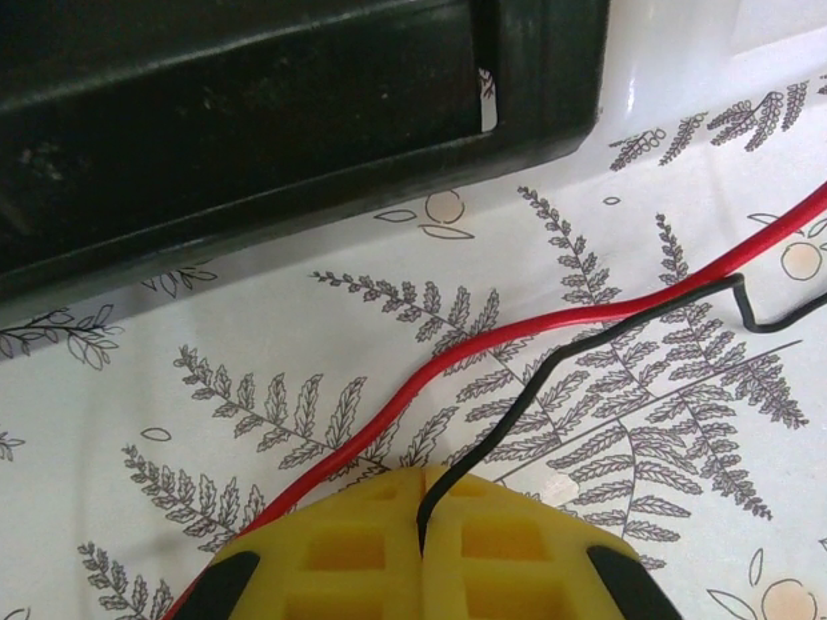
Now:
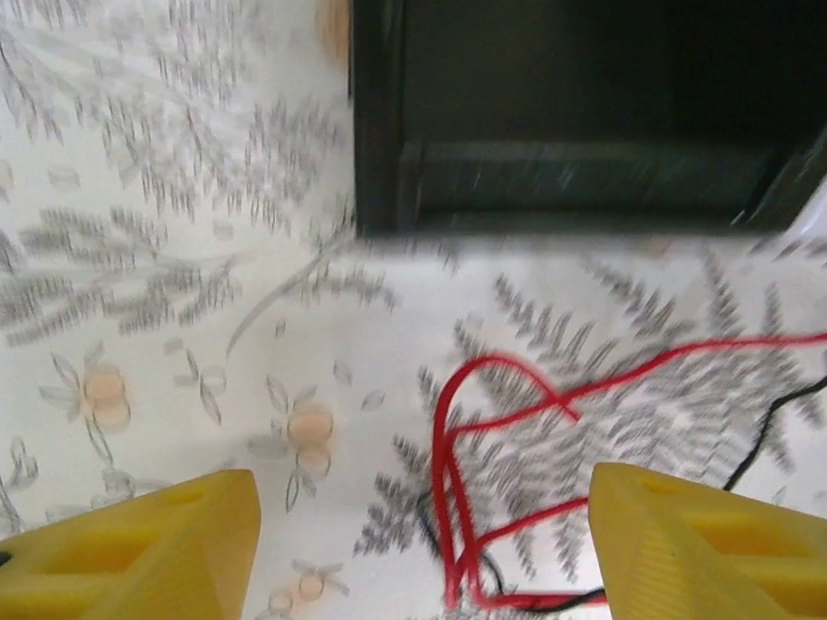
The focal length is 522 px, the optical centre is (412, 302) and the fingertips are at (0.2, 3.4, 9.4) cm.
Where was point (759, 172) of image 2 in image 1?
[465, 24]
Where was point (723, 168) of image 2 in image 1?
[379, 44]
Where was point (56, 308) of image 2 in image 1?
out of view
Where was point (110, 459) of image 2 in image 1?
out of view
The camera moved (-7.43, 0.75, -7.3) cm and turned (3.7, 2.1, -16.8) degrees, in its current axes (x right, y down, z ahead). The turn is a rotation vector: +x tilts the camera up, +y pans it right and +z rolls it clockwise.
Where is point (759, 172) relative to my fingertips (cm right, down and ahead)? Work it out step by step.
Match in image 1: (465, 24)
Lens distortion: small
Corrected for the turn = (465, 24) rotated by (-3.7, -2.1, 16.8) degrees = (515, 90)
Shift in x = 515 - 759 = -244 px
Pixels from centre = 515 - 412 = 103 px
Depth = (focal length * move right - pixels from centre * move ahead) / shift = (522 * (-7.43) - 103 * (-7.3)) / (-244) = (-3878.46 - (-751.9)) / (-244) = -3126.56 / (-244) = 12.8 cm
Right of the camera = (x - centre x) * depth / focal length = (759 - 412) * 12.8 / 522 = 8.5 cm
Down from the camera = (y - centre y) * depth / focal length = (172 - 302) * 12.8 / 522 = -3.2 cm
Offset = (right, down, depth) - fingertips = (8.5, -3.2, 12.8) - (0.2, 3.4, 9.4) = (8.3, -6.6, 3.4) cm
If I closed now, would that point be between the fingertips? no
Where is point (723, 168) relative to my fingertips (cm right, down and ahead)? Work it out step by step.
Match in image 1: (379, 44)
Lens distortion: small
Corrected for the turn = (379, 44) rotated by (-3.7, -2.1, 16.8) degrees = (430, 83)
Shift in x = 430 - 723 = -293 px
Pixels from centre = 430 - 412 = 18 px
Depth = (focal length * move right - pixels from centre * move ahead) / shift = (522 * (-7.43) - 18 * (-7.3)) / (-293) = (-3878.46 - (-131.4)) / (-293) = -3747.06 / (-293) = 12.8 cm
Right of the camera = (x - centre x) * depth / focal length = (723 - 412) * 12.8 / 522 = 7.6 cm
Down from the camera = (y - centre y) * depth / focal length = (168 - 302) * 12.8 / 522 = -3.3 cm
Offset = (right, down, depth) - fingertips = (7.6, -3.3, 12.8) - (0.2, 3.4, 9.4) = (7.4, -6.7, 3.4) cm
If I closed now, would that point be between the fingertips? no
